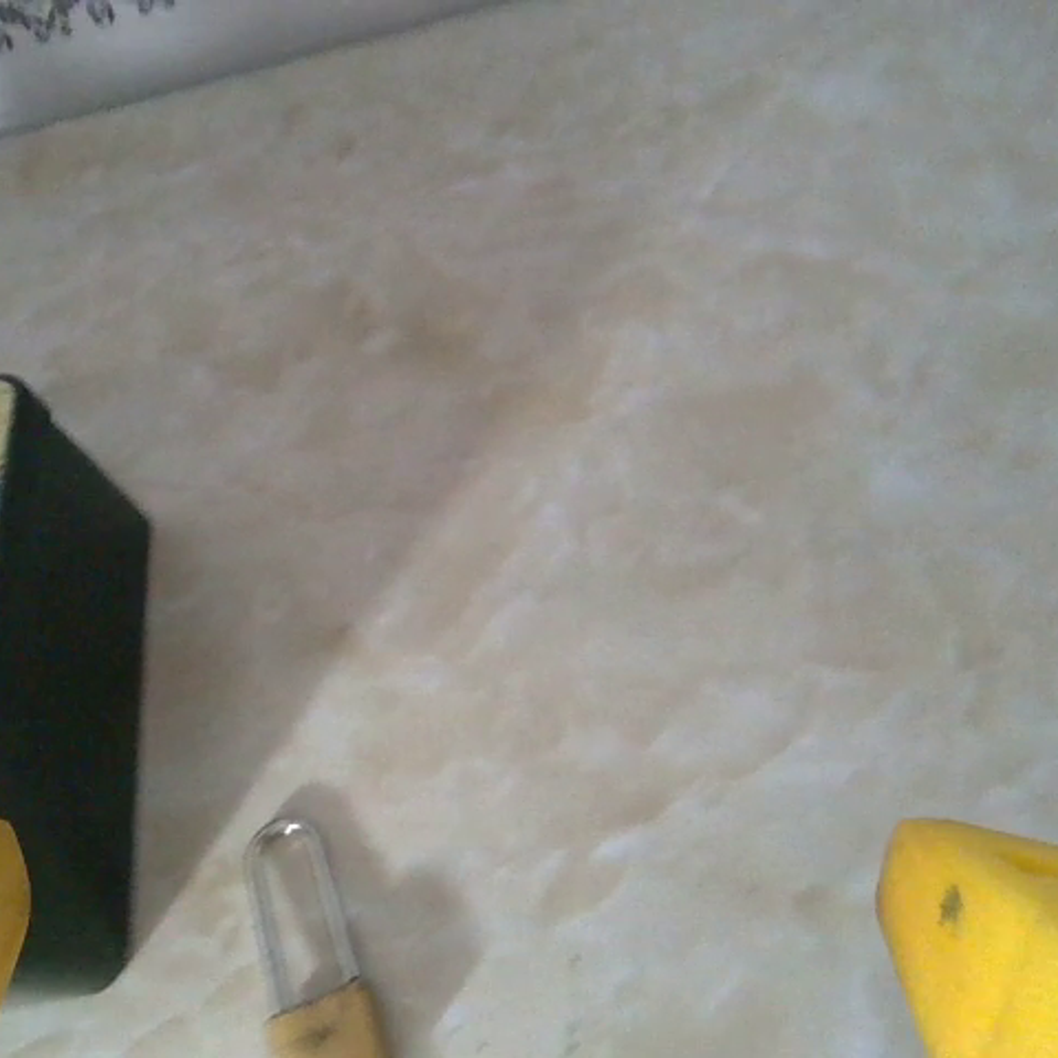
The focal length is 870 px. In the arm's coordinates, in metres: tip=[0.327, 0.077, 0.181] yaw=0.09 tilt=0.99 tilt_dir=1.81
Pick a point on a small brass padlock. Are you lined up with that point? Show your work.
Small brass padlock: pixel (347, 1003)
Spot straight below the gripper: (588, 965)
Offset right in the image ~ -0.065 m
Offset up in the image ~ -0.009 m
Image right, in the arm's axes = (cos(yaw), sin(yaw)) = (cos(0.09), sin(0.09)) = (0.996, 0.090)
Image up, in the arm's axes = (-sin(yaw), cos(yaw)) = (-0.090, 0.996)
Move = offset right * image right + offset up * image up = -0.065 * (0.996, 0.090) + (-0.009) * (-0.090, 0.996) = (-0.064, -0.015) m
Target = tip + move = (0.327, 0.077) + (-0.064, -0.015) = (0.263, 0.062) m
Distance to move = sqrt((-0.064)**2 + (-0.015)**2) = 0.066 m
Lined up (within 0.02 m)? 0.066 >= 0.02, so no
